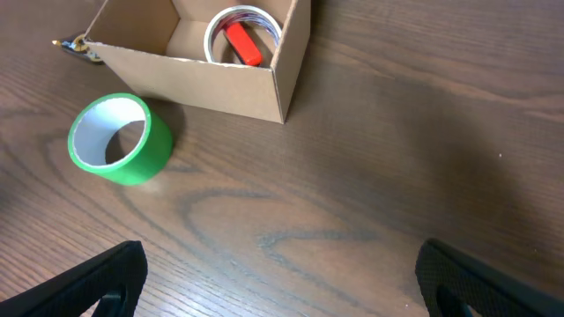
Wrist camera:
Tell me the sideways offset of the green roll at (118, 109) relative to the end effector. Left by 7.2 inches
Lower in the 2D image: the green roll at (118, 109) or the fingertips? The fingertips
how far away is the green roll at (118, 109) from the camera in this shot 12.5 inches
